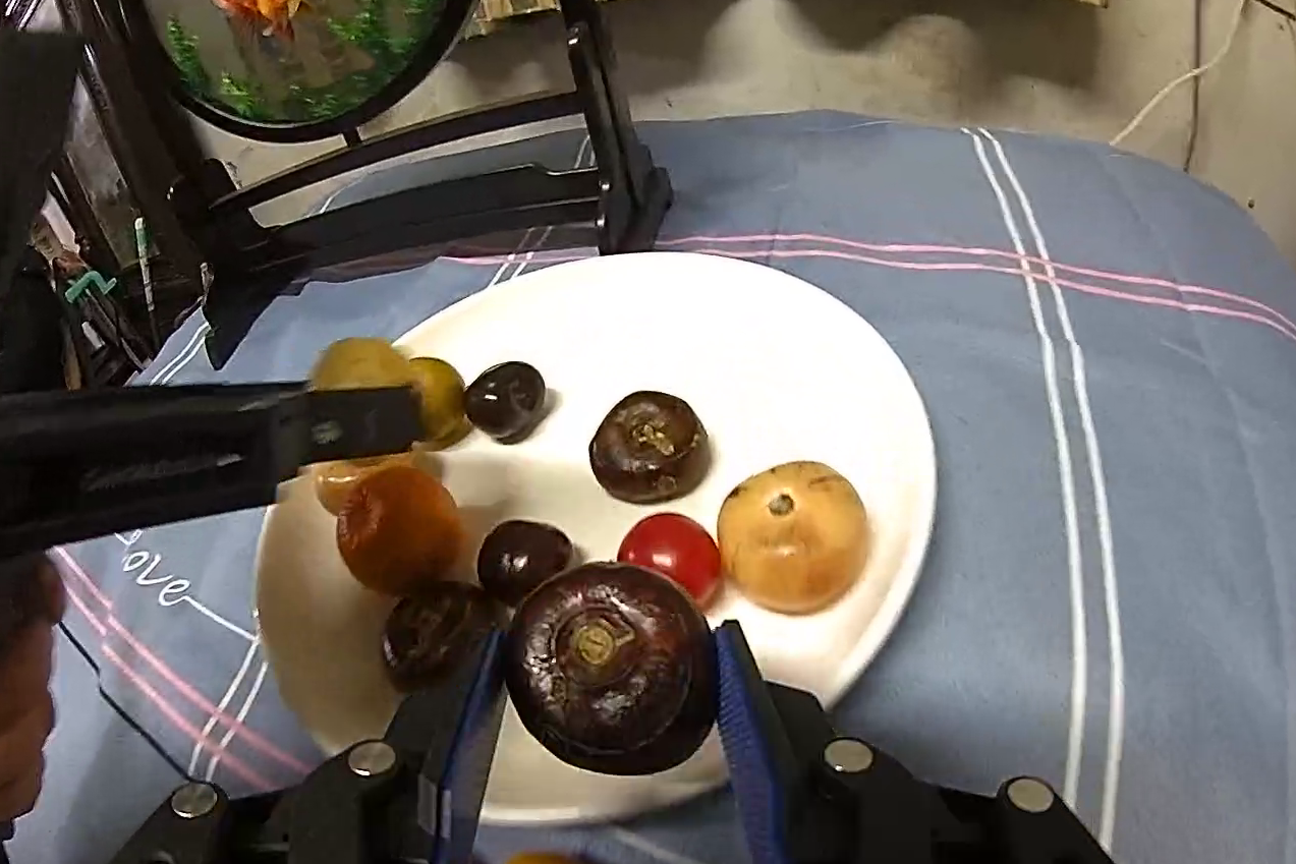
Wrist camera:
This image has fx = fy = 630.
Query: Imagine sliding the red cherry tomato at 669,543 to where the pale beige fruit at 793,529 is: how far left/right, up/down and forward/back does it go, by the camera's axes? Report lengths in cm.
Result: Right by 3.4cm / up by 0.5cm / back by 1.4cm.
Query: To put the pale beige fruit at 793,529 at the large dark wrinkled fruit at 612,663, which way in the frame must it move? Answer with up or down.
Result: Down.
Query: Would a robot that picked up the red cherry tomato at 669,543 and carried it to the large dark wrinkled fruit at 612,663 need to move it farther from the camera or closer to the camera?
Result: Closer.
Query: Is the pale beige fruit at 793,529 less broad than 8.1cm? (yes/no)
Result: Yes.
